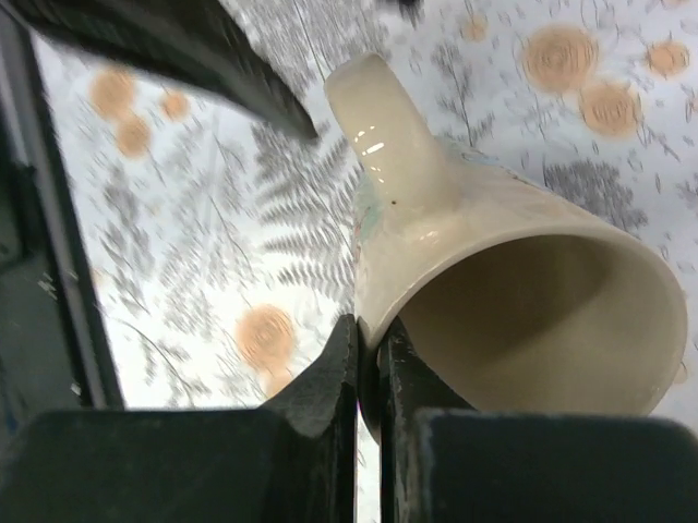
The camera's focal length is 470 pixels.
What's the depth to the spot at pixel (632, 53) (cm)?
24.8
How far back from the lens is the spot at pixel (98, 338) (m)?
0.337
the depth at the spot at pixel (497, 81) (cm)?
26.9
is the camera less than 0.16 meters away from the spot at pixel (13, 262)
no
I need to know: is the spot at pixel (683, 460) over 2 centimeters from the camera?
yes
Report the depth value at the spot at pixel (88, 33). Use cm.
12.8
